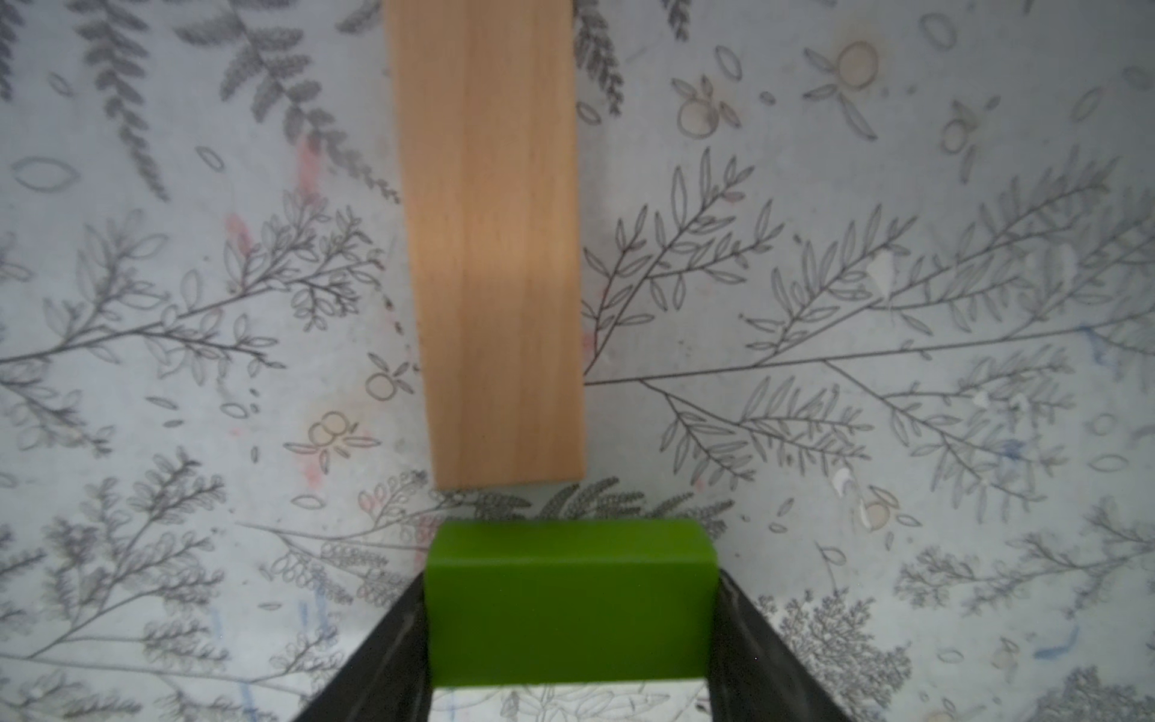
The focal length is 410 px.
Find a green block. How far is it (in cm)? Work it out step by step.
Position in the image: (551, 600)
Opposite edges: (425, 603), (713, 602)
Size in pixels = √((713 − 425)² + (603 − 602)²) = 288 px
Real size ≈ 5.9 cm
Depth = focal length × real size ÷ size in pixels = 410 × 5.9 ÷ 288 = 8.4 cm
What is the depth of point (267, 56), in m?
0.07
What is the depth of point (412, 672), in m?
0.08
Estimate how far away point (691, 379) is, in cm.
9.3
